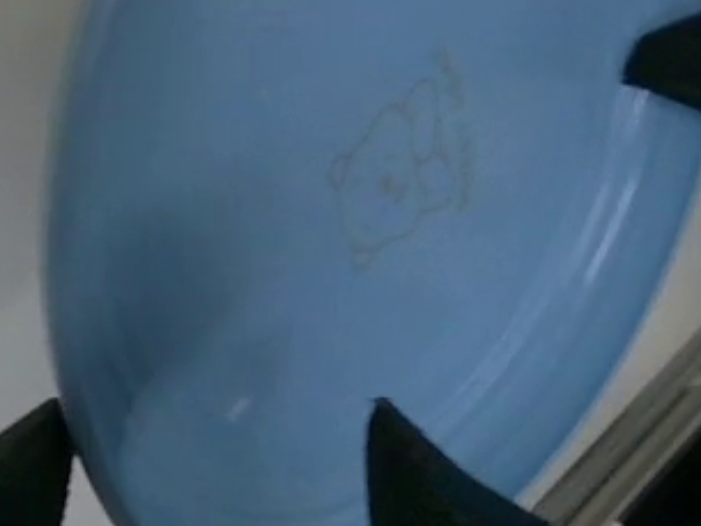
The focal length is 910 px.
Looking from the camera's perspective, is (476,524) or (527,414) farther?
(527,414)

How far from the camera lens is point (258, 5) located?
15.5cm

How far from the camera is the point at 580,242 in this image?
255mm

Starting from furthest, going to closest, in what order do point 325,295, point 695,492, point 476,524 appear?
point 695,492 → point 325,295 → point 476,524

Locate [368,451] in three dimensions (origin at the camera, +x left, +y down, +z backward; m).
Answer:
(-0.003, 0.029, -0.139)

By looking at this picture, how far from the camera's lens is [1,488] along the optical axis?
0.339 feet

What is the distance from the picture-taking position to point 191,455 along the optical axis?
6.66 inches

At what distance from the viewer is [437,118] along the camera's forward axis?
205 millimetres

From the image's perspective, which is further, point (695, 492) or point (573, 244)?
point (695, 492)

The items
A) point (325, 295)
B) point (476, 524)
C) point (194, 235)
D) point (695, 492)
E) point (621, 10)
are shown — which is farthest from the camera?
point (695, 492)

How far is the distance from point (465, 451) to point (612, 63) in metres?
0.11

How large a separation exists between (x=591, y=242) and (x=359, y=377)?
8.6cm

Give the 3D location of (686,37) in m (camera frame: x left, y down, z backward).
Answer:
(-0.084, -0.056, -0.240)

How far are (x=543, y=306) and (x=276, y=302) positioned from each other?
0.317 ft

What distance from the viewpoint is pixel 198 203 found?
0.517 ft

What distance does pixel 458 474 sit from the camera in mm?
107

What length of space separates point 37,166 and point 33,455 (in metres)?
0.23

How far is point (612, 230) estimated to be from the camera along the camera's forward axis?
258 millimetres

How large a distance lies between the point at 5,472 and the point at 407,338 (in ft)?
0.41

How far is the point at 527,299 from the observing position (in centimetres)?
24.8

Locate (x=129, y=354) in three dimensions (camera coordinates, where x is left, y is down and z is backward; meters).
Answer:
(0.038, 0.016, -0.152)

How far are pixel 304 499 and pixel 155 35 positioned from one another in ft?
0.35

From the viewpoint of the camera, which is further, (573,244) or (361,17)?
(573,244)
